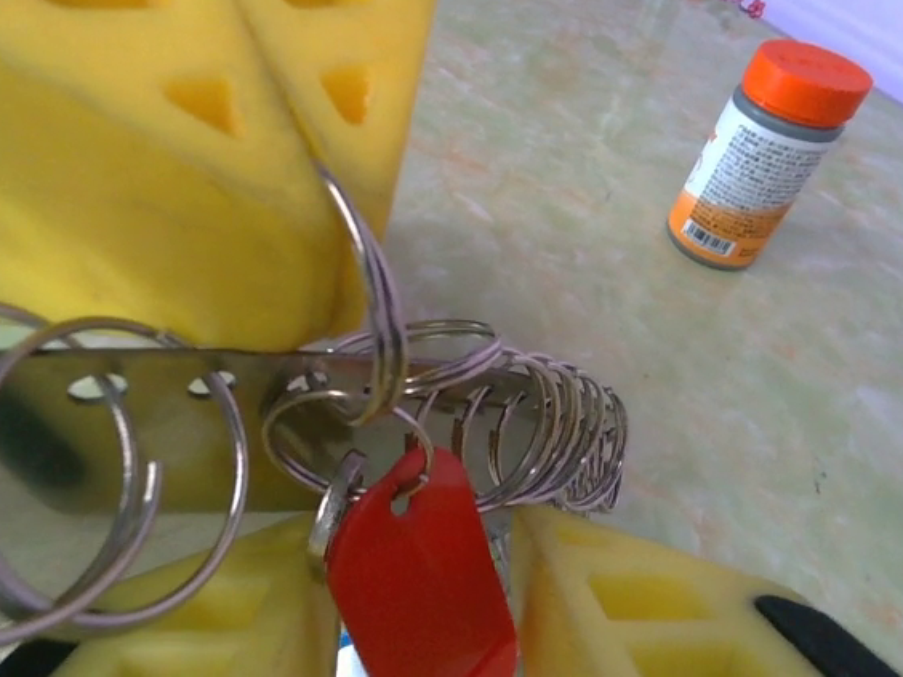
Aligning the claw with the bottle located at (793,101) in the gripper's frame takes 16.6 centimeters to the right and 3.5 centimeters up.
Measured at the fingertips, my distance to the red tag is 1.6 centimeters.
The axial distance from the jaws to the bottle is 21.7 centimeters.
